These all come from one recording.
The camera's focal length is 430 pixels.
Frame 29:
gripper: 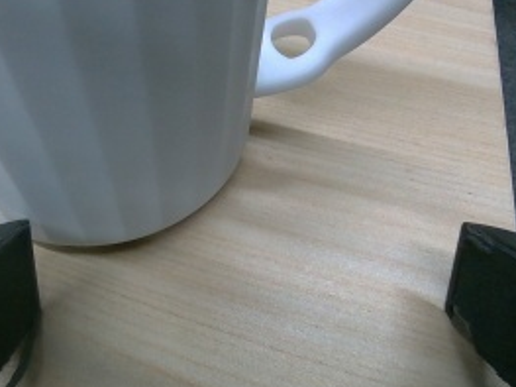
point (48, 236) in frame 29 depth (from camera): 8.9 cm
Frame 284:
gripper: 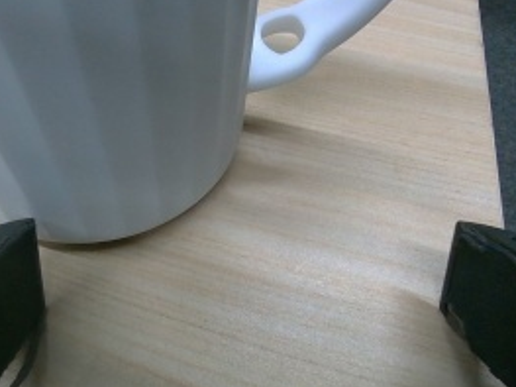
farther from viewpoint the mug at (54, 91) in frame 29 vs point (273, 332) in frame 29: point (273, 332) in frame 29
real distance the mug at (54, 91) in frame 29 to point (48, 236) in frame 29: 4.0 cm
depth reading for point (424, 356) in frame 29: 9.6 cm
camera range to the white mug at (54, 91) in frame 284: 6.3 cm
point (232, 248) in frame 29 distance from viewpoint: 10.7 cm
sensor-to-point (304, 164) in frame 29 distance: 12.6 cm
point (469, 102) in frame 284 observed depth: 15.0 cm
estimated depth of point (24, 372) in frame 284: 8.3 cm
